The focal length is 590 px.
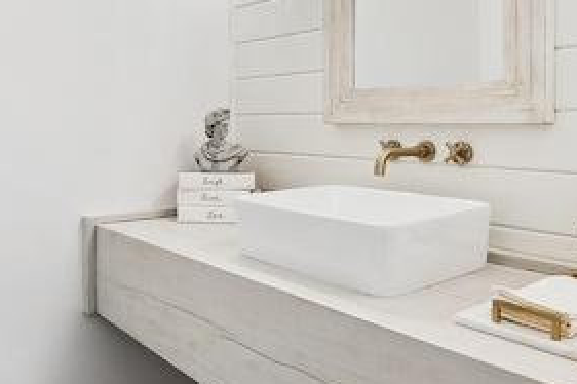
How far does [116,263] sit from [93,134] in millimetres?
417

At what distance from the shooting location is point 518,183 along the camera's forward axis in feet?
4.39

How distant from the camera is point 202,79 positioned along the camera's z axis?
6.73 ft

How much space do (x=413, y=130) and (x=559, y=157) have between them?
39 centimetres

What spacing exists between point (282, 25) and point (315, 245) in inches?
38.1

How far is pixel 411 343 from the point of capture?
2.99ft

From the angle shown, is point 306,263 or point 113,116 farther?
point 113,116

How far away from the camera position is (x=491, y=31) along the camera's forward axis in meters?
1.35

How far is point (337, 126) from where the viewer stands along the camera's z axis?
1.76m

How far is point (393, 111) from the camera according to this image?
5.19 feet

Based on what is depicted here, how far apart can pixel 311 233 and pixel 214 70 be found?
1067 mm

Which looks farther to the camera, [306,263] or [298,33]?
[298,33]

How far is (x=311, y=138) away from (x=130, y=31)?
2.21ft

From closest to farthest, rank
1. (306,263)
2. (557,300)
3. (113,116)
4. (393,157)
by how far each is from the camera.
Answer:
(557,300) < (306,263) < (393,157) < (113,116)

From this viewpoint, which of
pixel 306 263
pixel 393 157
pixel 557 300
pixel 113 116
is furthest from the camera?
pixel 113 116

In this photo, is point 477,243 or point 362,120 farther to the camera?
point 362,120

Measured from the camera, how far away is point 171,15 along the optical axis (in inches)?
76.5

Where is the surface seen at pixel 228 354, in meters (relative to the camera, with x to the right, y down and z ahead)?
(-0.13, 0.33, 1.27)

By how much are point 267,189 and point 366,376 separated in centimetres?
111

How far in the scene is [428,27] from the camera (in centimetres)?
153

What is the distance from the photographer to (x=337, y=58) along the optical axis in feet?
5.64

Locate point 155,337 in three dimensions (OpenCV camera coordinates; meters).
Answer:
(-0.34, 0.37, 1.54)

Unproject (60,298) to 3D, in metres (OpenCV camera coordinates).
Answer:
(-0.69, 0.32, 1.79)
